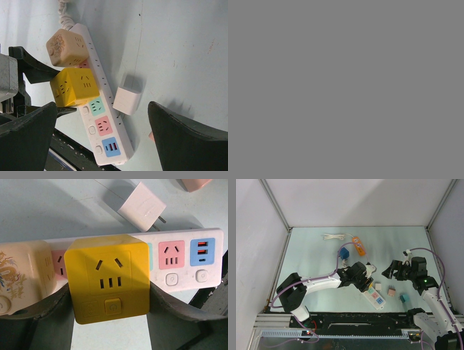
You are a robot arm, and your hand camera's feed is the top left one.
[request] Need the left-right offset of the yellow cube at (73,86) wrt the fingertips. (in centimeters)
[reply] Roughly 4.7cm to the left.
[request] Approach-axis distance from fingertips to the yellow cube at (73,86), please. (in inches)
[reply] 3.1in along the approach axis.
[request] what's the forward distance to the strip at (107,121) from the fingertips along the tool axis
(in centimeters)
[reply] Around 5.4cm to go.
